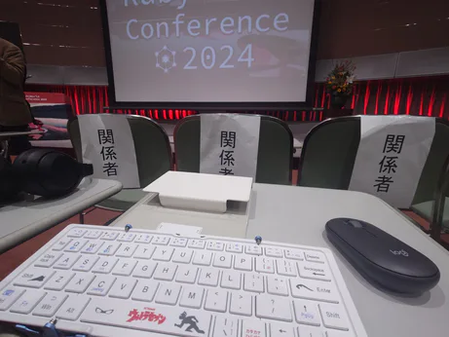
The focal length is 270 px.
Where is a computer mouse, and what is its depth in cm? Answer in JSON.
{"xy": [383, 256], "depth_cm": 19.6}
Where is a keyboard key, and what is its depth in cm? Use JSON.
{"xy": [314, 290], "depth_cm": 17.7}
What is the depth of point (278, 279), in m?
0.184
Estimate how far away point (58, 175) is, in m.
0.276
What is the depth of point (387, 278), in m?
0.186
